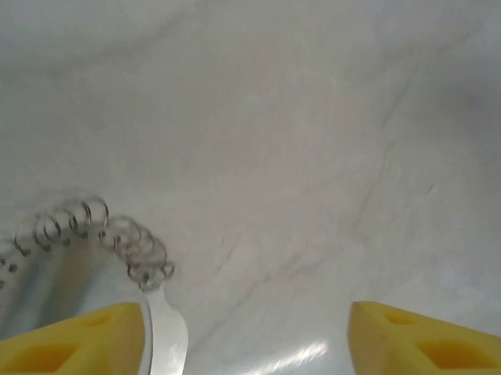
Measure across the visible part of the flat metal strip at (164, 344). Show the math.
Real size ≈ 2.1 cm
Endpoints: (152, 344), (186, 345)
Size in pixels = √((186 − 152)² + (345 − 344)²) = 34 px
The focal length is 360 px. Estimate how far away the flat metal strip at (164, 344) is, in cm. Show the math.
Distance from the camera = focal length × real size ÷ size in pixels = 360 × 2.1 ÷ 34 = 22.2 cm
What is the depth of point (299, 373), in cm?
24.2
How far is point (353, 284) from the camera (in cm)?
27.0
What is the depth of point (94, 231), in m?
0.206
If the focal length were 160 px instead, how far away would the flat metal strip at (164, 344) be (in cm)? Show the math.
Distance from the camera = focal length × real size ÷ size in pixels = 160 × 2.1 ÷ 34 = 9.9 cm
